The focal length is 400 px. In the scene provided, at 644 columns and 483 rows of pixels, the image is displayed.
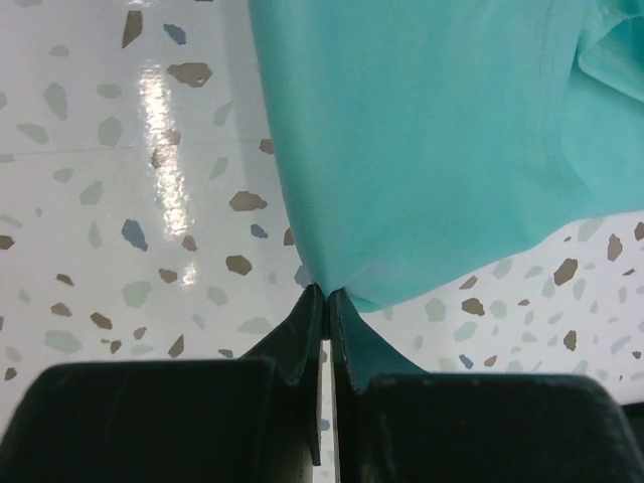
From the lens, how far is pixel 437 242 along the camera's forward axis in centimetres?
24.5

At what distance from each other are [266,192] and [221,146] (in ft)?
0.113

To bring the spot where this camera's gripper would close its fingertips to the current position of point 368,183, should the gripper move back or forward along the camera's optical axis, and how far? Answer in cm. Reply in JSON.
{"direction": "forward", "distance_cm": 7.8}

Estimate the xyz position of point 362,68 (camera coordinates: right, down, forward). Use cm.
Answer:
(1.7, -9.2, 20.3)

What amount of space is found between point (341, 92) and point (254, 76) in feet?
0.151

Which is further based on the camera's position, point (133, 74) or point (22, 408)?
point (133, 74)

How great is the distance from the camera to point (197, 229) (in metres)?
0.228

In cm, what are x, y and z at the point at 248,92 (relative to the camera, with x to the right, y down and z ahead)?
(-4.3, -8.1, 20.6)

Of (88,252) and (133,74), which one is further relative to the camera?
(88,252)

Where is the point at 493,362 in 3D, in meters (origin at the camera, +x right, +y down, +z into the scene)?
(0.123, 0.087, 0.296)

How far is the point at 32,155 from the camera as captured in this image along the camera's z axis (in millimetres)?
201

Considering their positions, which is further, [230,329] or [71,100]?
[230,329]

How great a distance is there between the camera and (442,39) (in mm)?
203

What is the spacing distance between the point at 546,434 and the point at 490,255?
0.805ft

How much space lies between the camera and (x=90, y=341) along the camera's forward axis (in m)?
0.241

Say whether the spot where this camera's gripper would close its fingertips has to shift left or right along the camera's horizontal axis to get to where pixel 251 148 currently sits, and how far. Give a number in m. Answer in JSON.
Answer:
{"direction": "left", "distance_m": 0.042}

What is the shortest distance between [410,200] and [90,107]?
0.584 feet

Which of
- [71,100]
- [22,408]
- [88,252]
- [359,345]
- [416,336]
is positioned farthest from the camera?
[416,336]

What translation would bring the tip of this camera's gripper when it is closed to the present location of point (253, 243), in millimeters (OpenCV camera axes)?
(-44, -21, 86)

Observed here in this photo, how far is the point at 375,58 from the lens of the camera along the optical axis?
203mm

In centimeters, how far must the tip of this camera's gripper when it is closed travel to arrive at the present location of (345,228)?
8.6

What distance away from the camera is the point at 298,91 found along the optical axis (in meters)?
0.199

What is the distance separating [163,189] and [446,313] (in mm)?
197

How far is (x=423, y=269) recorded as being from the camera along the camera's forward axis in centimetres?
25.0

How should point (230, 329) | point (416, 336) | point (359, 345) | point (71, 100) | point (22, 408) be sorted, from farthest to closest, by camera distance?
point (416, 336) > point (230, 329) > point (71, 100) > point (359, 345) > point (22, 408)

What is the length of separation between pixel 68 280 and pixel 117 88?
0.112m

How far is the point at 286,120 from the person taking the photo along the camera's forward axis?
0.670 feet
